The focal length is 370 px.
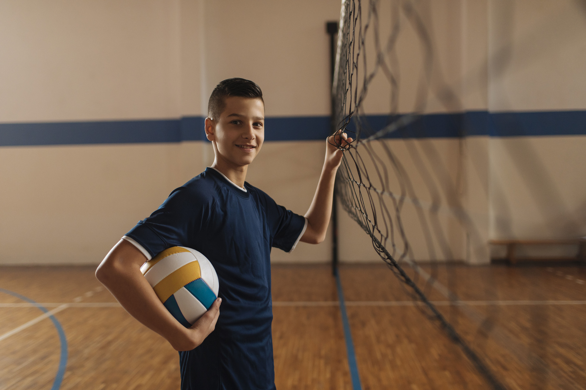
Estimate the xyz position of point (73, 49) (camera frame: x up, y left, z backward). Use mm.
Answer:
(1938, 2921, -4891)

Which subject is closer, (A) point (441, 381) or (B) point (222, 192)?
(B) point (222, 192)

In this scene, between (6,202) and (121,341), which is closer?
(121,341)

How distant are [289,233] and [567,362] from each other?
1998 millimetres

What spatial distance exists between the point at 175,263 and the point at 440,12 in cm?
481

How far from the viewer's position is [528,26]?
153 inches

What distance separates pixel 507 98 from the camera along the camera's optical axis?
4.37m

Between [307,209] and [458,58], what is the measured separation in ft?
8.75

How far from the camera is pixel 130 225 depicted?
4.91 metres

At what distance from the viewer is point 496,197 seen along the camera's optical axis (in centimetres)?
480

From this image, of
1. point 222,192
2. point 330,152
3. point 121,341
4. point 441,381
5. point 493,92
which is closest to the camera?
point 222,192

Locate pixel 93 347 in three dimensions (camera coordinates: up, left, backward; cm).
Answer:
(-104, 136, -250)

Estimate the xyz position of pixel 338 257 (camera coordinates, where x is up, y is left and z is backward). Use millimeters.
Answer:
(-821, -594, -4848)

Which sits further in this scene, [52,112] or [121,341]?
[52,112]

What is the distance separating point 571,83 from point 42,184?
6.57 metres

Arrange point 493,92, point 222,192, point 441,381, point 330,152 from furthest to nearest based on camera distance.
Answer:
1. point 493,92
2. point 441,381
3. point 330,152
4. point 222,192

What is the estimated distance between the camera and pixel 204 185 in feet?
3.26

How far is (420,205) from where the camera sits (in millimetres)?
4367

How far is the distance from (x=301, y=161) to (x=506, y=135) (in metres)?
2.57

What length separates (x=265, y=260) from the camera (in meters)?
1.14

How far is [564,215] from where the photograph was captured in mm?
3965

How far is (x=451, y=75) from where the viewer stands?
458 centimetres

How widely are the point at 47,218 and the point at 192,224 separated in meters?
5.02
